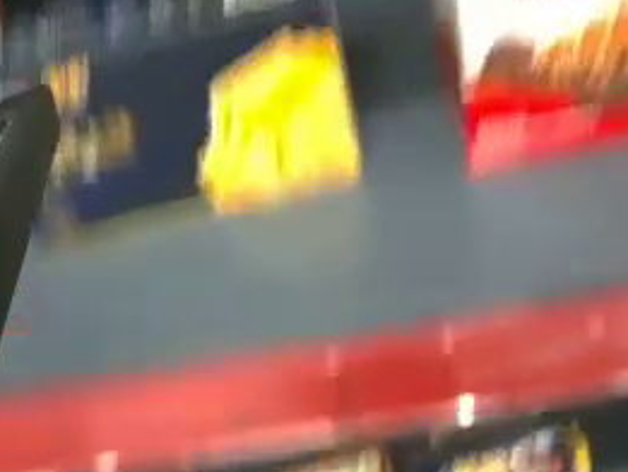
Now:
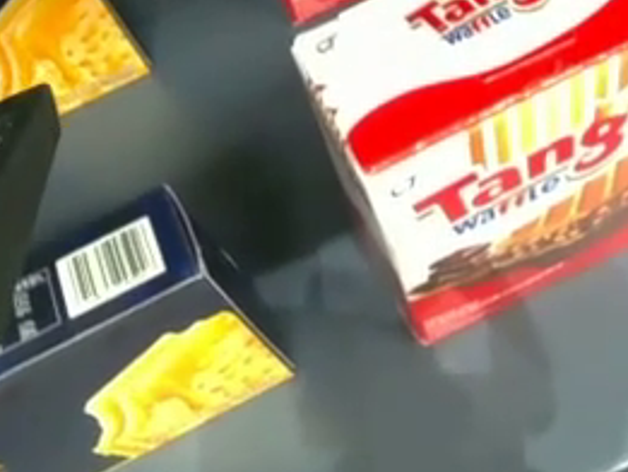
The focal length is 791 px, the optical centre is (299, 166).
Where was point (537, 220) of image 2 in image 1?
[575, 38]
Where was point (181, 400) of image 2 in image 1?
[275, 141]
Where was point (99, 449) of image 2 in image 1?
[204, 162]
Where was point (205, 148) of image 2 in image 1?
hidden
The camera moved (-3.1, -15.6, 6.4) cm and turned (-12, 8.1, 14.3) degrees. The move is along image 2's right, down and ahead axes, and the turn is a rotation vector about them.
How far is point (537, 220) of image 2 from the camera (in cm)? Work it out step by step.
Match in image 1: (575, 38)
Lens distortion: small
With the camera's turn undone = (575, 38) rotated by (12, -8.1, -14.3) degrees = (407, -185)
Parallax in y = -185 − 220 = -405 px
Pixels from centre = -185 − 166 = -351 px
Depth = (focal length × move down − pixels from centre × move ahead) / parallax = (791 × (-15.6) − (-351) × 6.4) / (-405) = (-12339.6 − (-2246.4)) / (-405) = -10093.2 / (-405) = 24.9 cm
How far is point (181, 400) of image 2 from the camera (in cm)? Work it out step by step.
Match in image 1: (275, 141)
Lens distortion: small
With the camera's turn undone = (275, 141) rotated by (12, -8.1, -14.3) degrees = (133, -7)
Parallax in y = -7 − 400 = -407 px
Pixels from centre = -7 − 166 = -173 px
Depth = (focal length × move down − pixels from centre × move ahead) / parallax = (791 × (-15.6) − (-173) × 6.4) / (-407) = (-12339.6 − (-1107.2)) / (-407) = -11232.4 / (-407) = 27.6 cm
